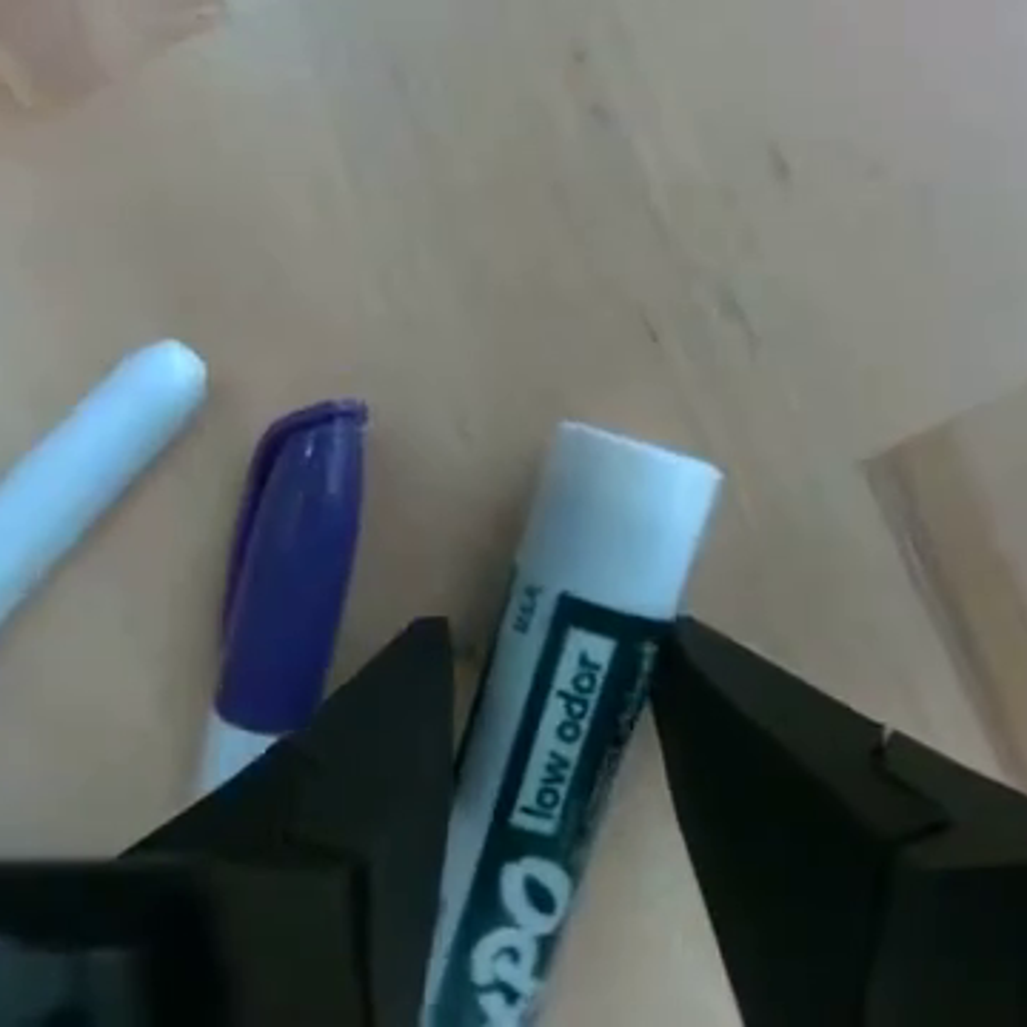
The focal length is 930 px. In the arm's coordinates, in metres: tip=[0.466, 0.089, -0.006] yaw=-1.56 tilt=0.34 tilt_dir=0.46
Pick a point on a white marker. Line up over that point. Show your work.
White marker: at (563, 686)
Where the gripper would land: (578, 663)
Gap right in the image ≈ -0.001 m
Gap up in the image ≈ 0.001 m
Image right, in the arm's axes = (cos(yaw), sin(yaw)) = (cos(-1.56), sin(-1.56)) = (0.011, -1.000)
Image up, in the arm's axes = (-sin(yaw), cos(yaw)) = (1.000, 0.011)
Move = gap right × image right + gap up × image up = -0.001 × (0.011, -1.000) + 0.001 × (1.000, 0.011) = (0.001, 0.001) m
Target = tip + move = (0.466, 0.089) + (0.001, 0.001) = (0.467, 0.090) m
Distance to move = √(0.001² + 0.001²) = 0.001 m
Already lined up (within 0.02 m)? 0.001 < 0.02, so yes
